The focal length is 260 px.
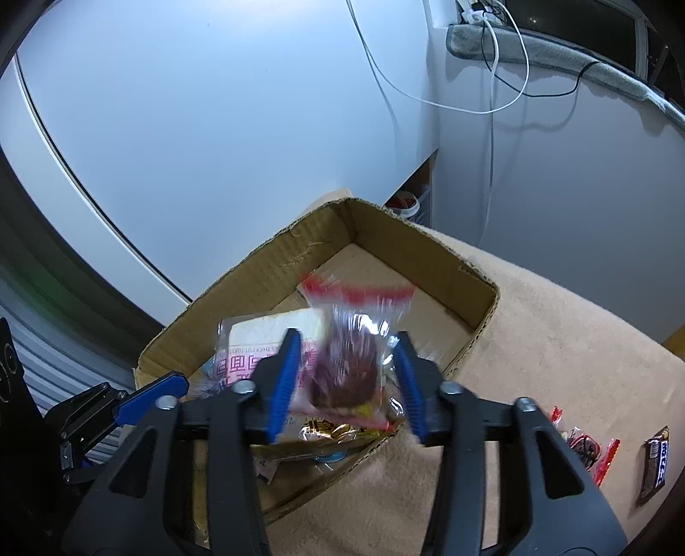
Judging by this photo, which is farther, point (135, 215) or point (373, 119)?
point (373, 119)

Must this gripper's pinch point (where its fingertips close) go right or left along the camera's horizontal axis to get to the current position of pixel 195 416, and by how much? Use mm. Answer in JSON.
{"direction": "left", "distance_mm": 47}

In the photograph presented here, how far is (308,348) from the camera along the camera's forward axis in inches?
6.65

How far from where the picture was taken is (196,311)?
0.655 feet

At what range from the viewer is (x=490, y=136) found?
1.535 ft

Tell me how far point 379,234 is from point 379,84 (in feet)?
0.939

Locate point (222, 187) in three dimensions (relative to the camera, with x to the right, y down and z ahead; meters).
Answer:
(-0.125, -0.086, 0.242)

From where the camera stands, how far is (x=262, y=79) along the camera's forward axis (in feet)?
0.695

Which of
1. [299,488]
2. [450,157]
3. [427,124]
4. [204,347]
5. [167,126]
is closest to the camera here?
[299,488]

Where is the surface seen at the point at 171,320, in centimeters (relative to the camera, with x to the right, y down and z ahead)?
(-18.9, 5.4, 24.0)

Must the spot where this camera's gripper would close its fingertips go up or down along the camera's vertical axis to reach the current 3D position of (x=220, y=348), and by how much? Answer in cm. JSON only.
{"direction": "down", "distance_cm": 2.2}

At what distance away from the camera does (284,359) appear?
95mm

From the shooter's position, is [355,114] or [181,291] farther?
[355,114]

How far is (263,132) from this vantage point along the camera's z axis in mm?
248

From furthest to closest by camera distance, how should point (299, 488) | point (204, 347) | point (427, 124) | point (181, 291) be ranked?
point (427, 124) > point (181, 291) > point (204, 347) > point (299, 488)

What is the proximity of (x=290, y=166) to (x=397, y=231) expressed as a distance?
0.171 m

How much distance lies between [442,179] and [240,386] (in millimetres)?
714

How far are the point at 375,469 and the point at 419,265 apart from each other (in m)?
0.163

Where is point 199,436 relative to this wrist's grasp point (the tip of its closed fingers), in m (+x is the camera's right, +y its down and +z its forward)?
(-0.045, 0.014, -0.069)

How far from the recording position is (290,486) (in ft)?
0.473

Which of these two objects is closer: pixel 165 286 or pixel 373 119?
pixel 165 286

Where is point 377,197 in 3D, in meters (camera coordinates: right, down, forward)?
(0.062, -0.136, 0.476)

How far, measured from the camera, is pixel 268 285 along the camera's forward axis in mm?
235

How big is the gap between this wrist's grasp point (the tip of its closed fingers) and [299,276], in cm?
13.5

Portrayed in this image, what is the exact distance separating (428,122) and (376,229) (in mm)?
432

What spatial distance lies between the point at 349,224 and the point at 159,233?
0.189 meters

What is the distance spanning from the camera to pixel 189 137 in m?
0.189
